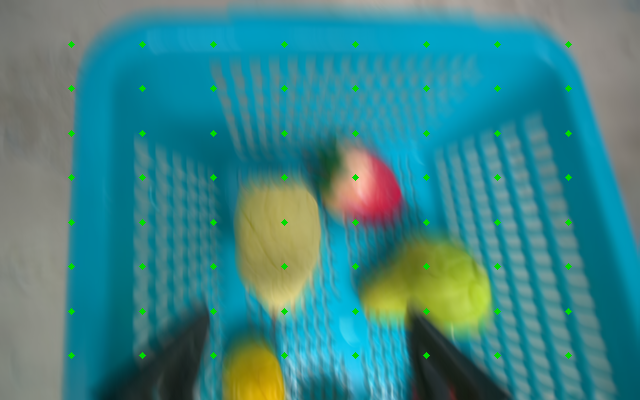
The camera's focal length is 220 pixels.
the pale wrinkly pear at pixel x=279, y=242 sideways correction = Left 1.6 centimeters
